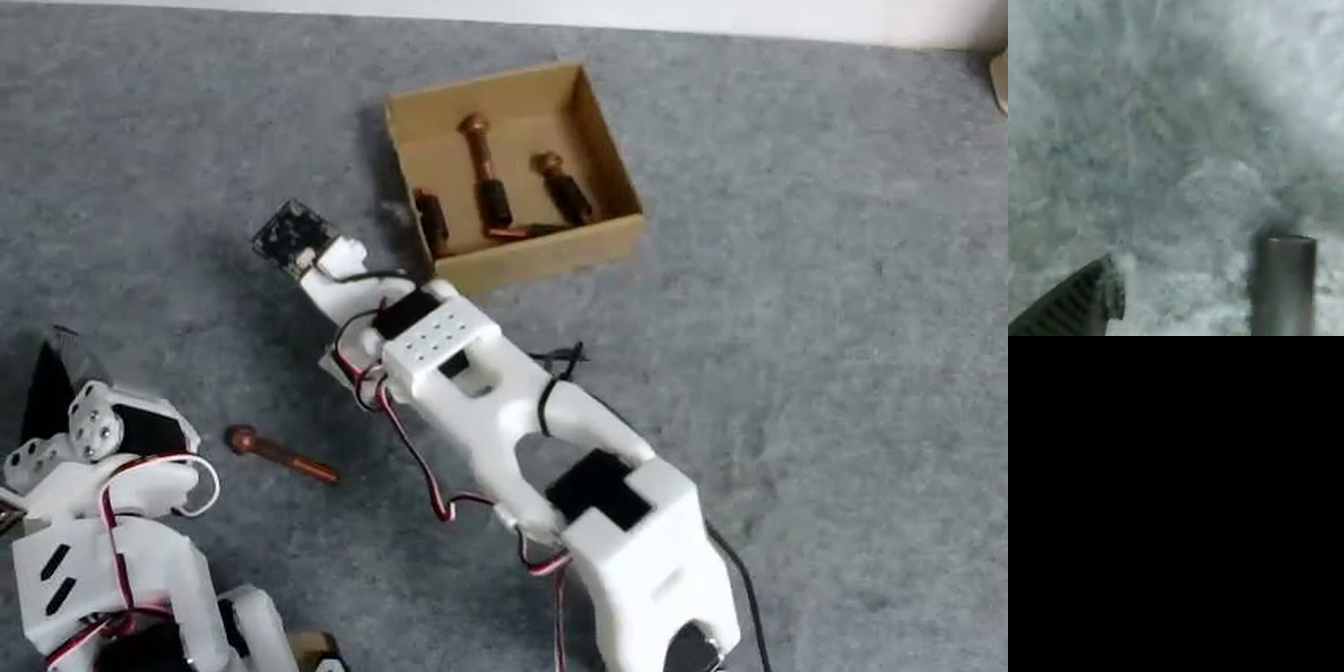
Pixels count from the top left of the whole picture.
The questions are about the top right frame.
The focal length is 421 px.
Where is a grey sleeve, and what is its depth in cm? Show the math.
Position in the image: (1284, 292)
Endpoints: (1249, 293), (1313, 296)
Size in pixels = sqrt((1313 - 1249)^2 + (296 - 293)^2) = 64 px
Actual size ≈ 2.0 cm
Distance from the camera = focal length * actual size / size in pixels = 421 * 2.0 / 64 = 13.2 cm
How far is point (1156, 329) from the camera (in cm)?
13.7
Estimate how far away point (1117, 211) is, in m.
0.14
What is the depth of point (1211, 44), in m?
0.14
